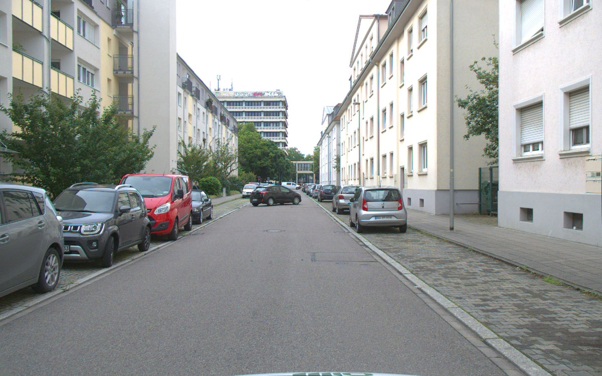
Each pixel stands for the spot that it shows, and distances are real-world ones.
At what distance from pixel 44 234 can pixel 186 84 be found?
5764cm

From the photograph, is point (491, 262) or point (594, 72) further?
point (594, 72)

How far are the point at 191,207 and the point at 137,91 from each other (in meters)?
21.3

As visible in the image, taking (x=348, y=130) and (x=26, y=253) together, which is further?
(x=348, y=130)

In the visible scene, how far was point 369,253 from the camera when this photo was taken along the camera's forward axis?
37.7 feet

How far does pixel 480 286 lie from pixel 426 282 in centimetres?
81

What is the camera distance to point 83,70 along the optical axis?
32183 millimetres

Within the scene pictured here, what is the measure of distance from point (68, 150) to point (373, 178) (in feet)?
76.5

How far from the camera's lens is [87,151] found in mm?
21447

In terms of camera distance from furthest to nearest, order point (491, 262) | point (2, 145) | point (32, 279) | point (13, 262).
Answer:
point (2, 145), point (491, 262), point (32, 279), point (13, 262)

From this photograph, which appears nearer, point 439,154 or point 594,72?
point 594,72

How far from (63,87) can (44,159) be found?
8.29 meters

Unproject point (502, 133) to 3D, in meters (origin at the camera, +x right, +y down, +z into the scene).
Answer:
(6.22, -1.56, 16.02)

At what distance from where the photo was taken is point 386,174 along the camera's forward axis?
1360 inches

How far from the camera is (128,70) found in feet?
131

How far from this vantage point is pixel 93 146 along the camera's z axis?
2300 centimetres

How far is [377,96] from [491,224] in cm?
2166

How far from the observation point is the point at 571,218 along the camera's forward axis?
40.1 ft

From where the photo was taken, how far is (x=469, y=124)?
62.4 ft

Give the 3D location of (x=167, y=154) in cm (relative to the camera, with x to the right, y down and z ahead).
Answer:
(-1003, -215, 3667)

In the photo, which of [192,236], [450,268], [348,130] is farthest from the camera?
[348,130]

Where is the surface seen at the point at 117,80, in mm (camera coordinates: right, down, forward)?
(-13915, -7317, 37415)

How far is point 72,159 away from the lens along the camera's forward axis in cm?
2158
